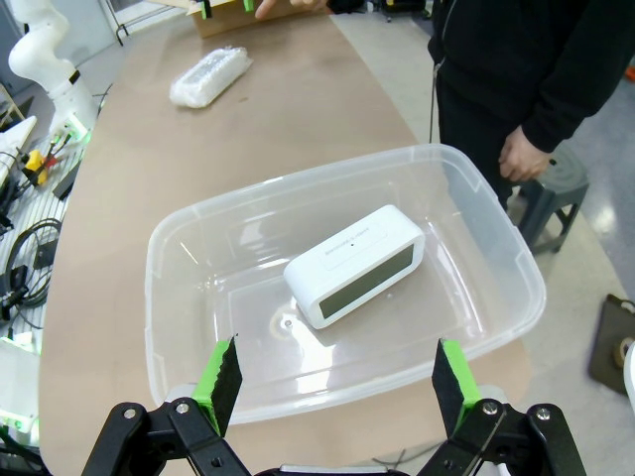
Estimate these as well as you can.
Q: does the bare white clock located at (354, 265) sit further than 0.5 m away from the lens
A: no
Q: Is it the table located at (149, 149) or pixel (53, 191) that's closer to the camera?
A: the table located at (149, 149)
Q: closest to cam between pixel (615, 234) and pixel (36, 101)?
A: pixel (615, 234)
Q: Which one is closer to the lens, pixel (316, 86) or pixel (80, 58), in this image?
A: pixel (316, 86)
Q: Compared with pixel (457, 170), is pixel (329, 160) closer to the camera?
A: no
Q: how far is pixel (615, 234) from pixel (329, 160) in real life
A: about 1.639 m
